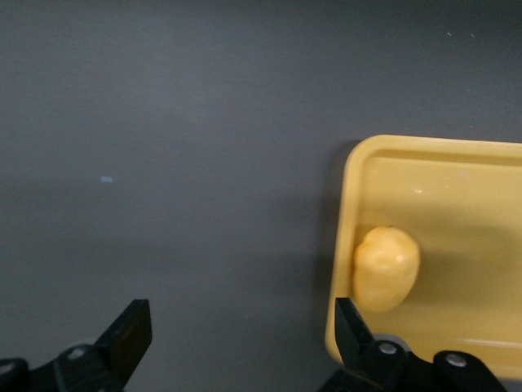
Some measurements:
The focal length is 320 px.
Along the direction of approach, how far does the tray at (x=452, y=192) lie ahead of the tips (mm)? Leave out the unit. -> 189
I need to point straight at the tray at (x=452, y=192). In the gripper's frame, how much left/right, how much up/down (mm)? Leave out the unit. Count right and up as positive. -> 219, 54
